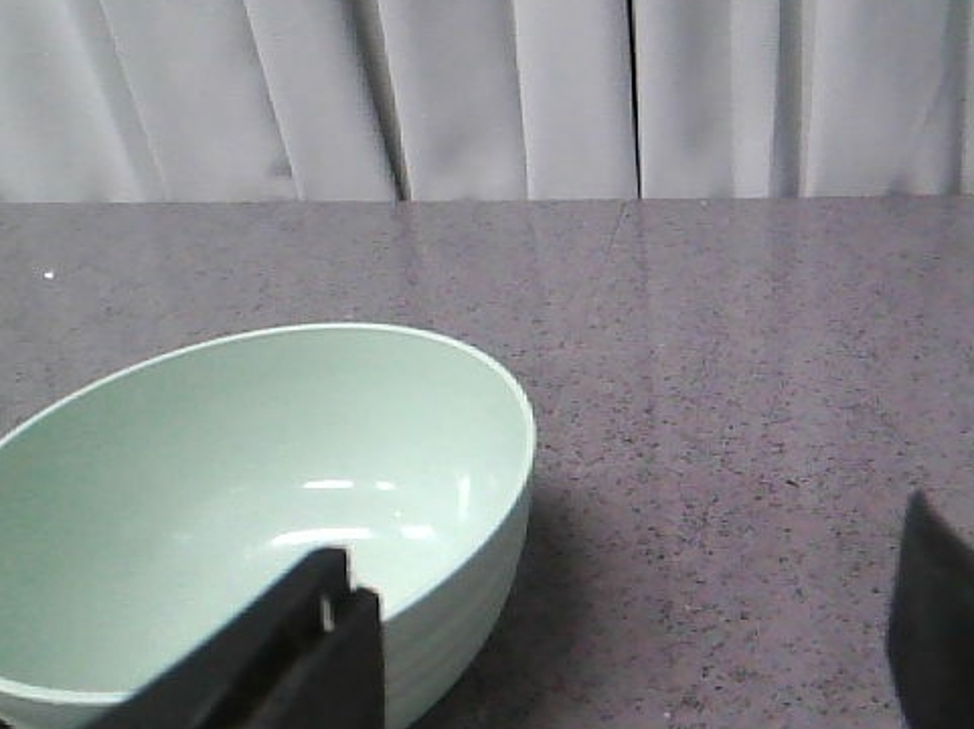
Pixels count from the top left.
Which way, and how far, should the hand shift sideways to be centered on the bowl @ x=140, y=511? (in centimeters)
Answer:
19.4 cm left
What distance along the pointing axis separates the jaws from the bowl @ x=140, y=511? (in centimeters)
Answer:
25.6 cm
